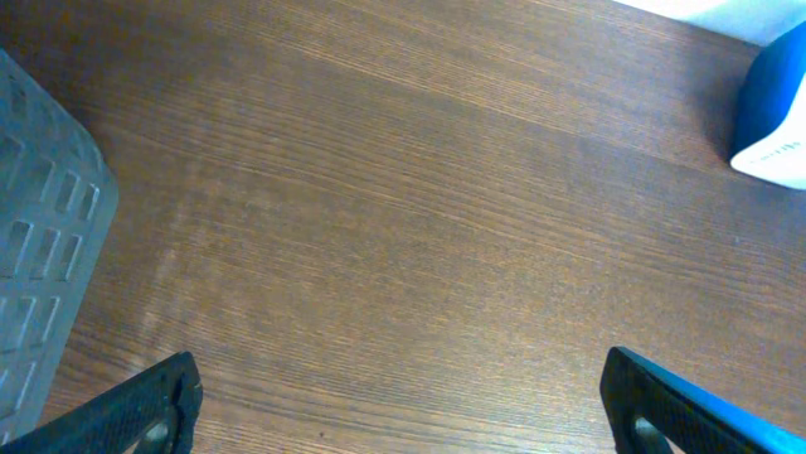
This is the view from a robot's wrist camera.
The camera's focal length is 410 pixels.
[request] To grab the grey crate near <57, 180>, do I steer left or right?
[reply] Left.
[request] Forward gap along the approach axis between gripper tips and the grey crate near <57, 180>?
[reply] 13.1 cm.
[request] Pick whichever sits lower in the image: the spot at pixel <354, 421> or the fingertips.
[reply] The spot at pixel <354, 421>.
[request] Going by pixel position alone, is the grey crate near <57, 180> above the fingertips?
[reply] Yes.
